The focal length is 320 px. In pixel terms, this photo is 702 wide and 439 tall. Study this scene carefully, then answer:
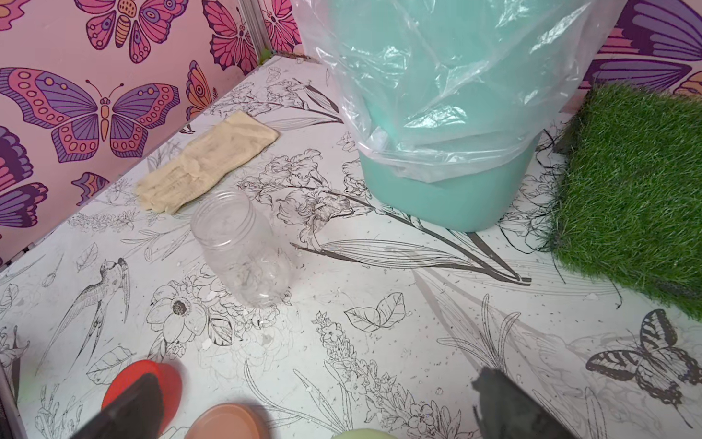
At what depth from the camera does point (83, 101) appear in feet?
1.776

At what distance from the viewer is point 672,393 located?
29.2 centimetres

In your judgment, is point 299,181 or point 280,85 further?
point 280,85

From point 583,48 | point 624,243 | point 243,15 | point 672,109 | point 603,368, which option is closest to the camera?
point 583,48

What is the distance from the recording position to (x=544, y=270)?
363mm

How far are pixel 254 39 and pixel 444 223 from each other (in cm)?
67.6

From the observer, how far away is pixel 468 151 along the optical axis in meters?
0.288

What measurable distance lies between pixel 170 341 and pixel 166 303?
52 mm

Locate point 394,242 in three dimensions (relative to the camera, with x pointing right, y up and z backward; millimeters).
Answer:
(51, -25, -409)

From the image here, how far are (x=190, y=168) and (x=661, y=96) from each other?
2.115 feet

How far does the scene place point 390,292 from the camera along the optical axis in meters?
0.370

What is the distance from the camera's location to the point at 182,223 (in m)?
0.478

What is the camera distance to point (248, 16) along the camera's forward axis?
74.0cm

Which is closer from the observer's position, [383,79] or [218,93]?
[383,79]

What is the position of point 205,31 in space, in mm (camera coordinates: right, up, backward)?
(-328, 396, -685)

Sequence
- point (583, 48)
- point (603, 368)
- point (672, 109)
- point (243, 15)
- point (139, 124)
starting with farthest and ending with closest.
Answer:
1. point (243, 15)
2. point (139, 124)
3. point (672, 109)
4. point (603, 368)
5. point (583, 48)

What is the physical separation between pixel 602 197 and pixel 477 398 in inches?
9.54

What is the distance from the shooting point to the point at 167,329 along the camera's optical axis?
37.6cm

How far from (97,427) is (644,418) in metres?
0.370

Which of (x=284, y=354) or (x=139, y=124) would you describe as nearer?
(x=284, y=354)

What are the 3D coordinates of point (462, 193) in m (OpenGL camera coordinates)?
(0.111, 0.026, -0.339)

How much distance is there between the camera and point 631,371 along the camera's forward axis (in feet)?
0.995

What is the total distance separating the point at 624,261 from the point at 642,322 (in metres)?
0.051
